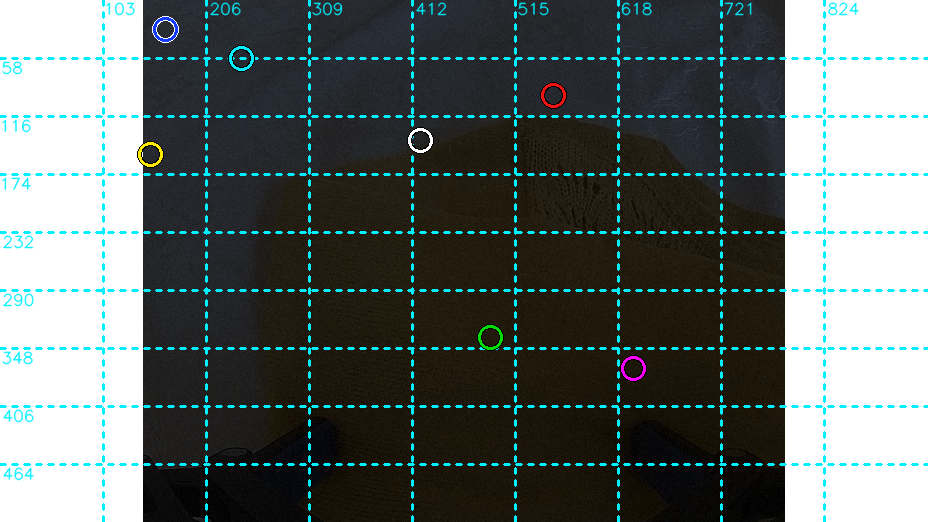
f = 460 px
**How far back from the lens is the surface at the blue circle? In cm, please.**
About 26 centimeters.

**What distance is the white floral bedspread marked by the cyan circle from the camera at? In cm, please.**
About 22 centimeters from the camera.

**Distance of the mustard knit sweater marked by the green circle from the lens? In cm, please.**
13 centimeters or so.

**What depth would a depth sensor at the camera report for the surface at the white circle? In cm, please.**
Somewhere near 17 centimeters.

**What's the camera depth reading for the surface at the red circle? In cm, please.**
About 18 centimeters from the camera.

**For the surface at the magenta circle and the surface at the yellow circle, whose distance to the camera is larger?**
The surface at the yellow circle is deeper.

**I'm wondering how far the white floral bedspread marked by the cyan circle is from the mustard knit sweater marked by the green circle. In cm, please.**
Looks like 21 centimeters.

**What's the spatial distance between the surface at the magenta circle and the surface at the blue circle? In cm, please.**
About 37 centimeters apart.

